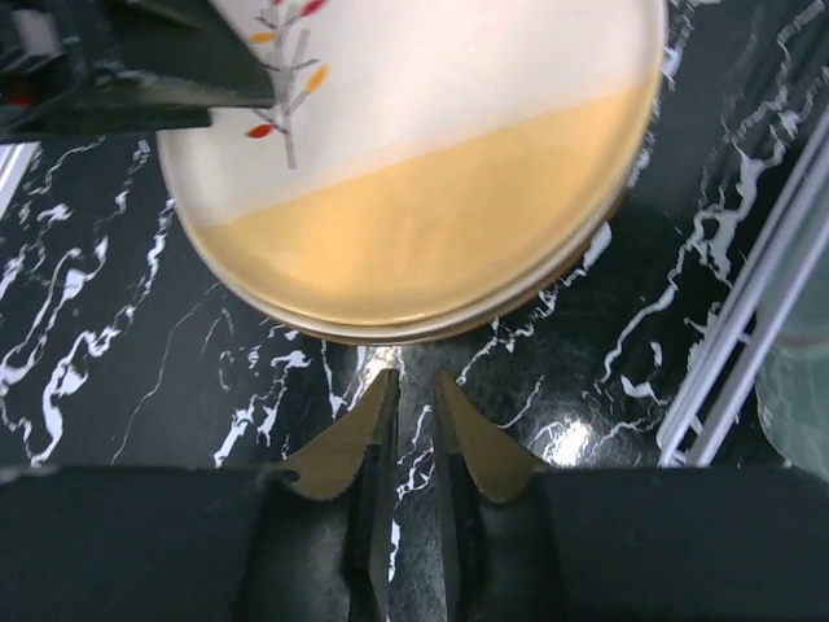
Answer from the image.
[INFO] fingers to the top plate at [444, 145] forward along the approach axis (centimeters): 9.5
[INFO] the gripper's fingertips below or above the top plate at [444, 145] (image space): below
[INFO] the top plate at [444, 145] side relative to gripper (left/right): right
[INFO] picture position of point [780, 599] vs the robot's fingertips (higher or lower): lower
